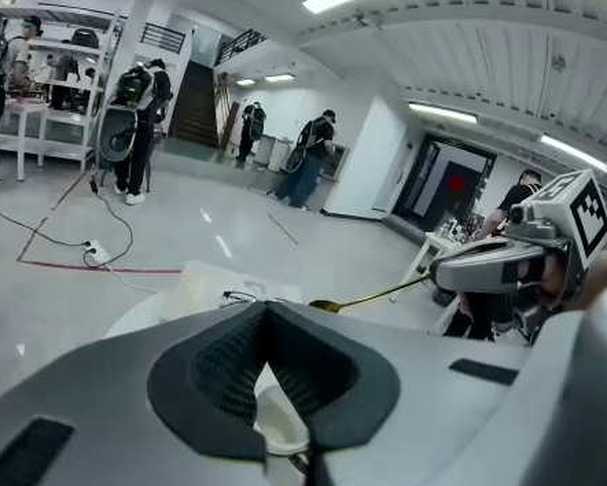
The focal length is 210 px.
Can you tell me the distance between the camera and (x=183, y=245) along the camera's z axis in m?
1.52

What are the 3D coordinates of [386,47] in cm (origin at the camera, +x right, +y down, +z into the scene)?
(135.7, -269.7, 213.7)

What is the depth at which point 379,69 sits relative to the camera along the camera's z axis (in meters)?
2.84

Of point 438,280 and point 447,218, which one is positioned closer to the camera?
point 438,280

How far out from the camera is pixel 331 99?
353.4 centimetres

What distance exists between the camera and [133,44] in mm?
1310

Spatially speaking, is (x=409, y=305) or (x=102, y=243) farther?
(x=409, y=305)

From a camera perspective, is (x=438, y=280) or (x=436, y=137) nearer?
(x=438, y=280)

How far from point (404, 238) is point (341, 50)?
432.4cm

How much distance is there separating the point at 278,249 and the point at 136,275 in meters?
1.36

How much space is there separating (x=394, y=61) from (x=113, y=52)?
13.613 feet

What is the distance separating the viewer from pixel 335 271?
2279mm

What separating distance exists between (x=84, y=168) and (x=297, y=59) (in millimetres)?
4113

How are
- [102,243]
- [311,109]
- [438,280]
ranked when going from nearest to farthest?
[438,280] → [102,243] → [311,109]

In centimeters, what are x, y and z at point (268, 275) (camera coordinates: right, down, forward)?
(-28.6, 27.5, 172.6)

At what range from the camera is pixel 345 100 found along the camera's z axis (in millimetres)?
3361

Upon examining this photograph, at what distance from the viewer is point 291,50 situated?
2.57 m

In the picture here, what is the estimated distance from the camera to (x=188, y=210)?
2001 millimetres

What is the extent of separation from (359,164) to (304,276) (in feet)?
8.90

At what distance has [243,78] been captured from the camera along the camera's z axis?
14.657 feet

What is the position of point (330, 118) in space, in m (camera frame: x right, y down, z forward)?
(0.496, -1.964, 2.963)

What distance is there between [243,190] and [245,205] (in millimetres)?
694

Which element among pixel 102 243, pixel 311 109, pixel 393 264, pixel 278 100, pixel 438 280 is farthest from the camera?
pixel 278 100
